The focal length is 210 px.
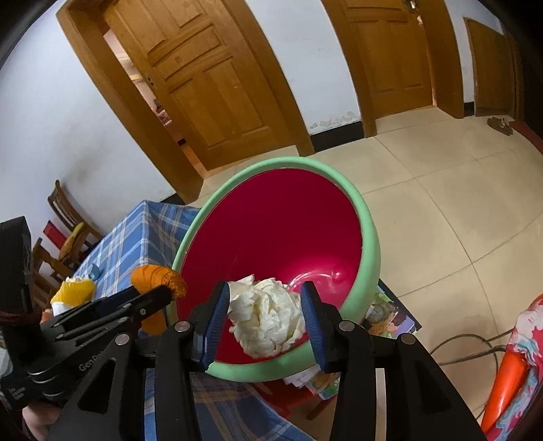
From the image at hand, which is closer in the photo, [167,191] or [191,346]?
[191,346]

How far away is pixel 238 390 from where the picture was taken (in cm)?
19.8

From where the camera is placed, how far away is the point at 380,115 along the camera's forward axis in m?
1.229

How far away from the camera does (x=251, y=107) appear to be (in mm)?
1230

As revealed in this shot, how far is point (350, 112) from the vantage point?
3.408ft

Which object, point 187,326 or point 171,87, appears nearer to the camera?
point 187,326

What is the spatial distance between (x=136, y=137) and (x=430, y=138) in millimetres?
1863

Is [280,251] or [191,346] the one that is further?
[280,251]

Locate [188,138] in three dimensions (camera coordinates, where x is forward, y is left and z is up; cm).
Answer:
(147.4, 62.7, 74.3)

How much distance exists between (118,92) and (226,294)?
1.444m

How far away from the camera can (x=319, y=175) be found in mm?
220

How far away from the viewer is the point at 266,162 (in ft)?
0.849

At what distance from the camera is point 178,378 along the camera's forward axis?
0.050 meters

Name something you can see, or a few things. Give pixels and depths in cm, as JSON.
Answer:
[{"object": "crumpled white paper", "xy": [268, 315], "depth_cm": 13.6}]

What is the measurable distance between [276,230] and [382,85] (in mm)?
1505

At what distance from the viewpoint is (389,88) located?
106.7 centimetres

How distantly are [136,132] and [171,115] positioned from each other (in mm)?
397

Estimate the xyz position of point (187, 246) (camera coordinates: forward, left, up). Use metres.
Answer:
(0.279, 0.111, -0.020)
